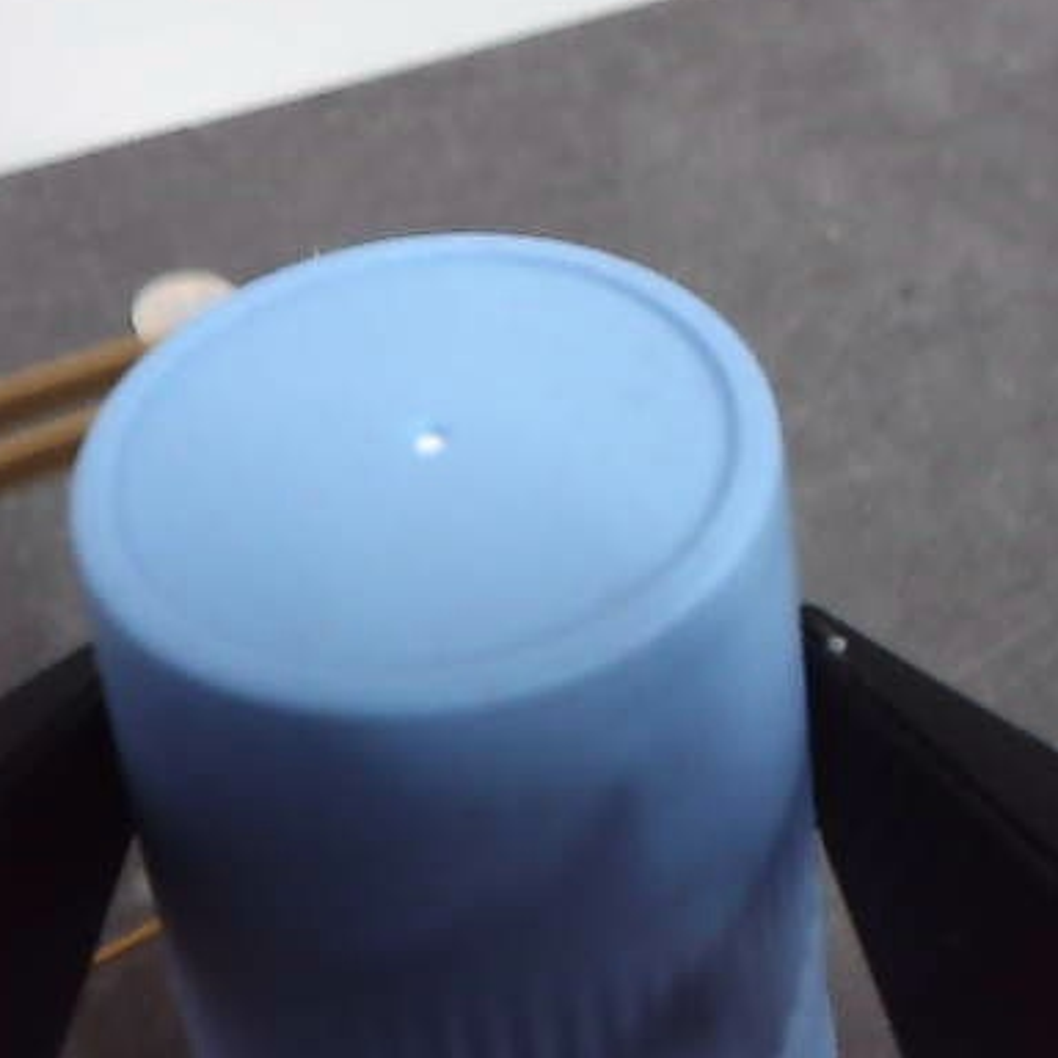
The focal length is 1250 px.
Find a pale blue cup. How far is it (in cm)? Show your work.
Position in the image: (436, 549)
Endpoints: (105, 688), (797, 633)
Size in pixels = √((797 - 105)² + (688 - 633)²) = 694 px
Actual size ≈ 5.3 cm
Depth = focal length · actual size / size in pixels = 1250 · 5.3 / 694 = 9.5 cm
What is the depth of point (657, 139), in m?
0.577
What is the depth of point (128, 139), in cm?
59.4
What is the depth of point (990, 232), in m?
0.507
